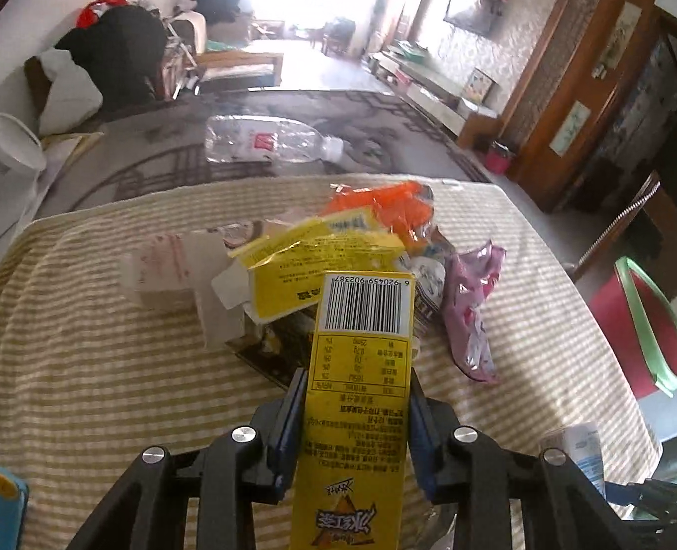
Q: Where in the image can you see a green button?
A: Not in this picture.
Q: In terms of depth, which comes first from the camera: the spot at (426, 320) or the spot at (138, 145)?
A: spot at (426, 320)
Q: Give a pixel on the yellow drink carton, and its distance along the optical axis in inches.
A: (355, 445), 3 inches
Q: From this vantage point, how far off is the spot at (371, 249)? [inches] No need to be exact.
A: 7
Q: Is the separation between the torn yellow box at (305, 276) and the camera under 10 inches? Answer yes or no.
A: Yes.
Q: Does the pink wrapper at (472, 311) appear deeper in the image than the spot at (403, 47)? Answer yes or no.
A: No.
